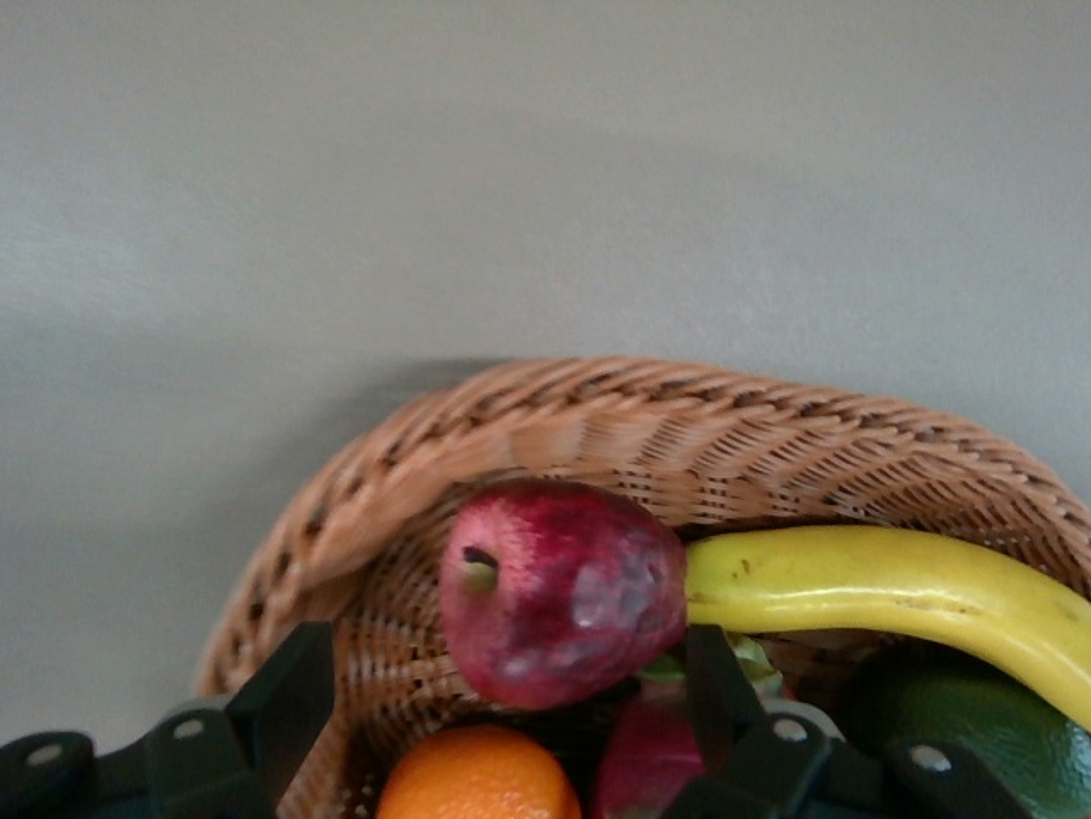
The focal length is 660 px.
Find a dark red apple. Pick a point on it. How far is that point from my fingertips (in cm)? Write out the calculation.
Where the fingertips would meet: at (509, 666), depth ≈ 16.4 cm
Dark red apple: at (563, 596), depth ≈ 18.0 cm
Ahead = object depth − fingertip depth = 18.0 − 16.4 = 1.6 cm
Right of the fingertips ≈ 1.4 cm
Down from the fingertips ≈ -1.3 cm
Distance = √(ahead² + right² + down²) = √(1.6² + 1.4² + (-1.3)²) = 2.5 cm
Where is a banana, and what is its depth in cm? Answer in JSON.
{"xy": [964, 596], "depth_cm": 22.5}
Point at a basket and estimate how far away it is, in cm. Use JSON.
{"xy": [721, 451], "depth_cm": 23.7}
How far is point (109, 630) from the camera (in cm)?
23.0
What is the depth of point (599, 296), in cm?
25.4
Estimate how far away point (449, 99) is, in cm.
23.6
